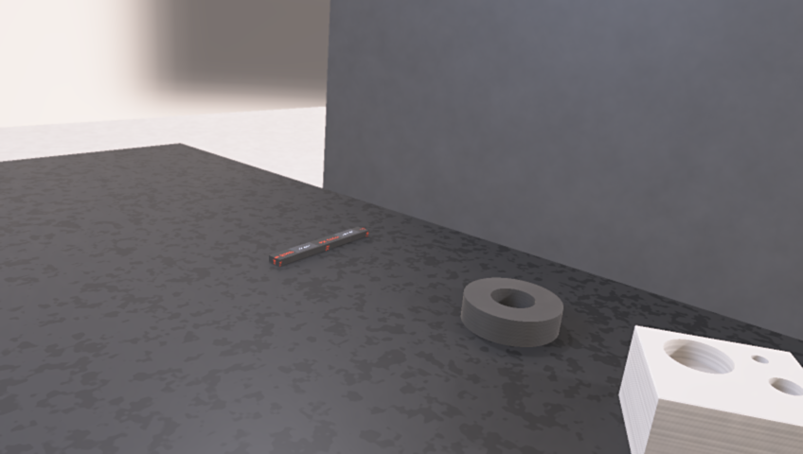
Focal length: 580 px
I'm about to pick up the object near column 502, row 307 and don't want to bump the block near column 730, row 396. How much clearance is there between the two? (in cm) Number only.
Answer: 6.2
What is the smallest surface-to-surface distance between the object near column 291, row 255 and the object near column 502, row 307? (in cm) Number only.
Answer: 14.9
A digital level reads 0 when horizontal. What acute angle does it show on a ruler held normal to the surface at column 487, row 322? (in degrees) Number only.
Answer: 0
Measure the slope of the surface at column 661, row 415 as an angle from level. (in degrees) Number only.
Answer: 90
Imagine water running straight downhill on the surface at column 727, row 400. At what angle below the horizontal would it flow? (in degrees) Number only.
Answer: 0
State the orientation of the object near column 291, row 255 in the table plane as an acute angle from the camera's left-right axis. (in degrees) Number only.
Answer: 53
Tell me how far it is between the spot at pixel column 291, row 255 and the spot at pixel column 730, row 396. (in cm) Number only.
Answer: 33.3
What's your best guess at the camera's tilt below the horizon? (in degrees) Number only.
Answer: 19
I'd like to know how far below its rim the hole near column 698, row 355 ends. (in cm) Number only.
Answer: 1.2
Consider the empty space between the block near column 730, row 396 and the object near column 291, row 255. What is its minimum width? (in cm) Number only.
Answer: 27.4
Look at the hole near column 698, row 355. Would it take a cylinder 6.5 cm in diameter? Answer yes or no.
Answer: no
